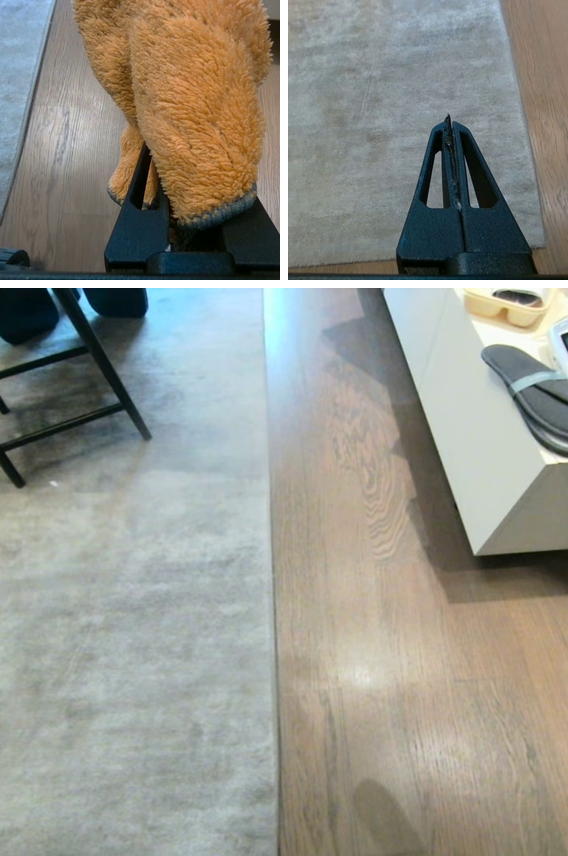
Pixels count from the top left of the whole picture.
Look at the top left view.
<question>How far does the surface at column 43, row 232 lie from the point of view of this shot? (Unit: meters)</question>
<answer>0.658 meters</answer>
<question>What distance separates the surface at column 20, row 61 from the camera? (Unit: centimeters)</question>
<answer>80.6 centimeters</answer>
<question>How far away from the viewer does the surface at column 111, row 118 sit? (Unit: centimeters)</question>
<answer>73.7 centimeters</answer>
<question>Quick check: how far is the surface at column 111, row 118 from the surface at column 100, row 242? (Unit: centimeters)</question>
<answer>33.4 centimeters</answer>
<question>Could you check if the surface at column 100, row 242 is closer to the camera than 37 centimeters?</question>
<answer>No</answer>
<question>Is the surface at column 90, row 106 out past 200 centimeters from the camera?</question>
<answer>No</answer>
